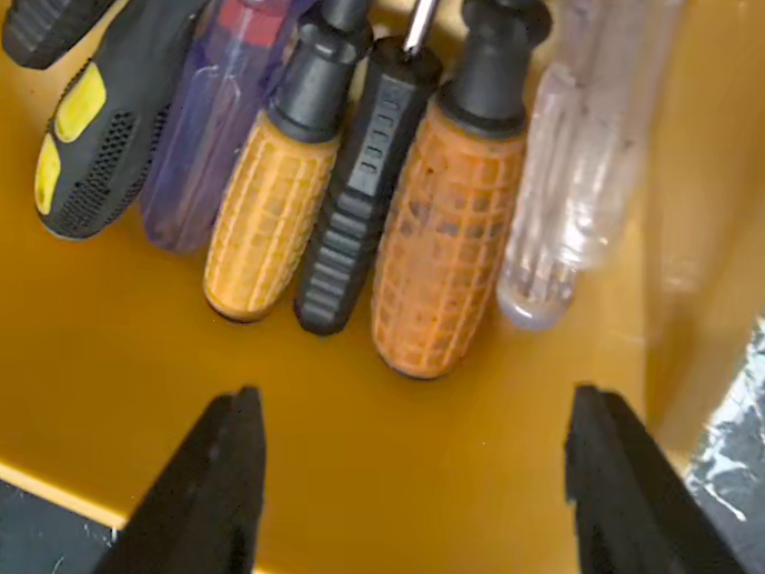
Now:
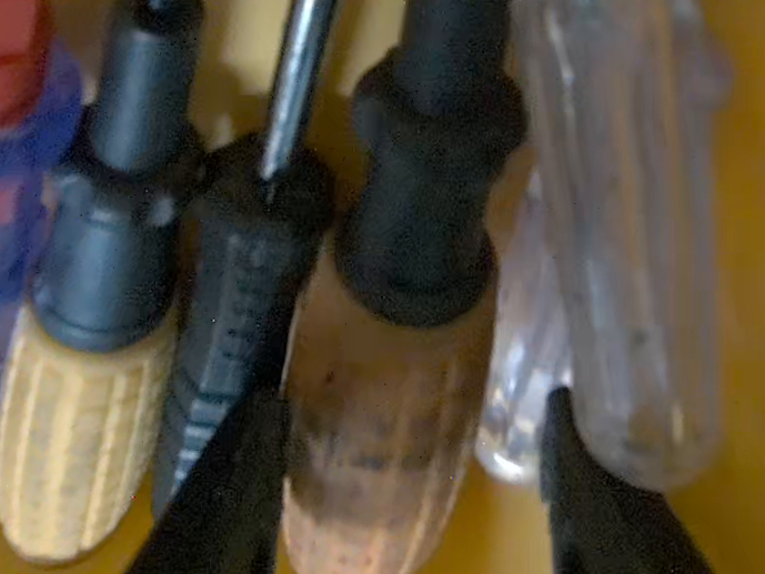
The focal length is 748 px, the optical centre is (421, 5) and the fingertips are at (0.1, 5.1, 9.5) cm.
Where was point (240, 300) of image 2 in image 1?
[380, 124]
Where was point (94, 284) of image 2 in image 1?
[308, 94]
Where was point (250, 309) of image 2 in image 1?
[384, 131]
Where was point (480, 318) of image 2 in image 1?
[518, 147]
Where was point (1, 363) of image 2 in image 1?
[240, 147]
